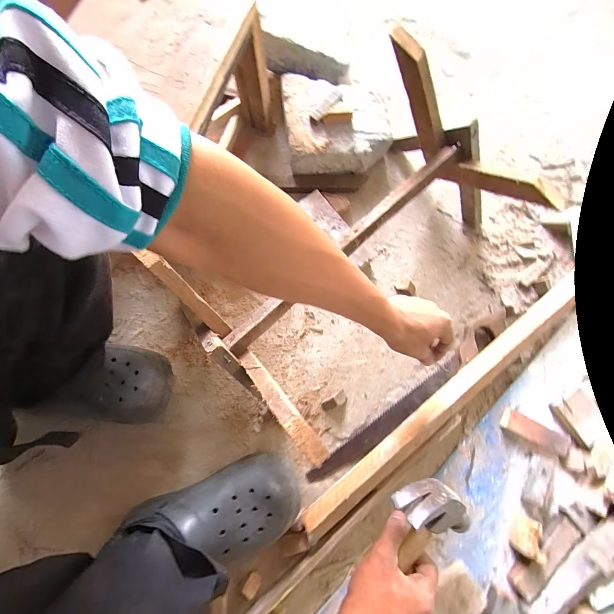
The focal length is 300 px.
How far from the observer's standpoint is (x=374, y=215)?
0.463 meters

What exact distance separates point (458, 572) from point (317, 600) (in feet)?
0.688

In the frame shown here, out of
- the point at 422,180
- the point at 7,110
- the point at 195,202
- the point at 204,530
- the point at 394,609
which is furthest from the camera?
the point at 422,180

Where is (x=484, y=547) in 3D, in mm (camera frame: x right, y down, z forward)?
(268, 364, 449)

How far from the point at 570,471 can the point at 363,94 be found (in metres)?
0.748

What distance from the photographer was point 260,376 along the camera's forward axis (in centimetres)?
38.1

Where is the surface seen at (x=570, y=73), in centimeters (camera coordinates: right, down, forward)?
(72.0, -63.8, 81.1)

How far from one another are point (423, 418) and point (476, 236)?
14.63 inches

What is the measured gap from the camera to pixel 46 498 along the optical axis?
463 millimetres

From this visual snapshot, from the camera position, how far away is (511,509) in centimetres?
46.2

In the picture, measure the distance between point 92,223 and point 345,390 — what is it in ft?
1.489

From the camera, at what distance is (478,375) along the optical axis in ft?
1.560

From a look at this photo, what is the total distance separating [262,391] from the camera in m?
0.364

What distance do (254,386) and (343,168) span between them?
444mm

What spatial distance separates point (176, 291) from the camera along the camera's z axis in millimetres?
379

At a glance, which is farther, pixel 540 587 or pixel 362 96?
pixel 362 96

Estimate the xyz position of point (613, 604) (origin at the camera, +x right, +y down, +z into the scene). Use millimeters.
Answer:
(417, 406, 404)

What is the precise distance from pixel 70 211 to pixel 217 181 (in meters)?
0.070

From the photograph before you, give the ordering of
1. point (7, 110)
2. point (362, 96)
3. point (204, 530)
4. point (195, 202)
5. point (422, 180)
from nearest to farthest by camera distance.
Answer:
point (7, 110) < point (195, 202) < point (204, 530) < point (422, 180) < point (362, 96)

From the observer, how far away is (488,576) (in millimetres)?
435

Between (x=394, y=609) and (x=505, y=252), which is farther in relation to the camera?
(x=505, y=252)

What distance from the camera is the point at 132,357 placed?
1.513 ft

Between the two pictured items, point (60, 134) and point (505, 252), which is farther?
point (505, 252)
